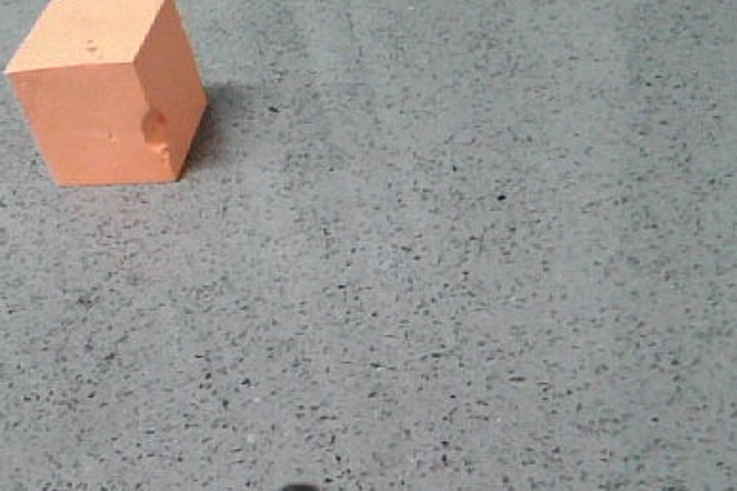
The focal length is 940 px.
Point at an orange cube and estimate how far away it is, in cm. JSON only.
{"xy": [103, 73], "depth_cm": 38.2}
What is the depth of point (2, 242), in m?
0.414
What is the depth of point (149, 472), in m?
0.309
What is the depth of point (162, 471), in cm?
30.8
